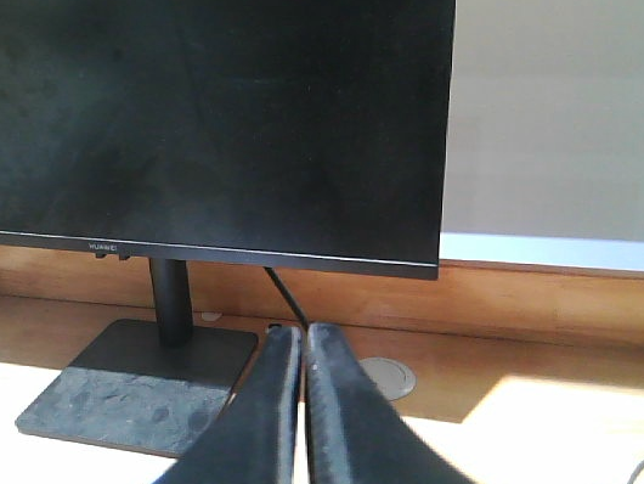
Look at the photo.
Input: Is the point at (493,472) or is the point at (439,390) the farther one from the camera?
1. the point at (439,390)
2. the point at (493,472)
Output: 1.
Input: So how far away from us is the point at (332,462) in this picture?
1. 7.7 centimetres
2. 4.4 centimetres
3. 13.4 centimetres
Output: 1.
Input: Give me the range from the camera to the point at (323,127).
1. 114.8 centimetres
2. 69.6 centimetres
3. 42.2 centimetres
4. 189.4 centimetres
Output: 3.
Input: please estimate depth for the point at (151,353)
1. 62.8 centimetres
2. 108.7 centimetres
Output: 1.
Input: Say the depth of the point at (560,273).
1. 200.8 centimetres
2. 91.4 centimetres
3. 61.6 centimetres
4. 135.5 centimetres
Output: 3.
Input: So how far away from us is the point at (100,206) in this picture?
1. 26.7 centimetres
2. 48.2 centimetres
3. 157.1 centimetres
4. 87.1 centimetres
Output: 2.
